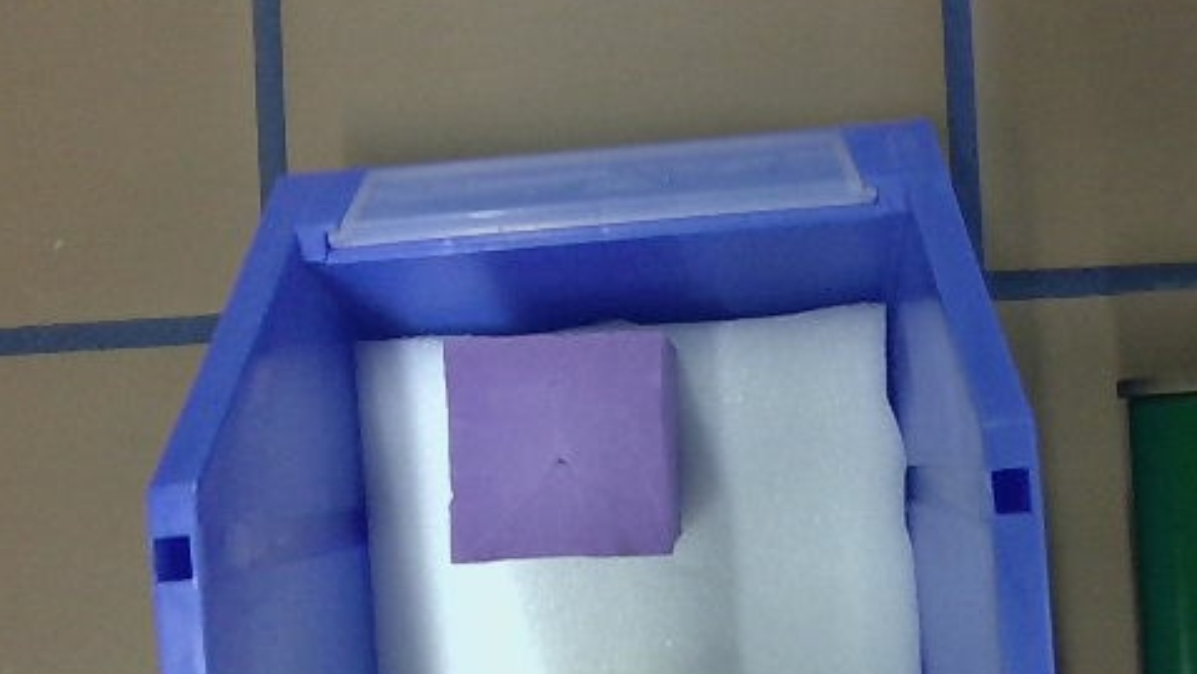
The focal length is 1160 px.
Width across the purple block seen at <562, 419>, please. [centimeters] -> 5.9 cm.
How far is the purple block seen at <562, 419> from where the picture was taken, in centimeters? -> 30.5 cm.
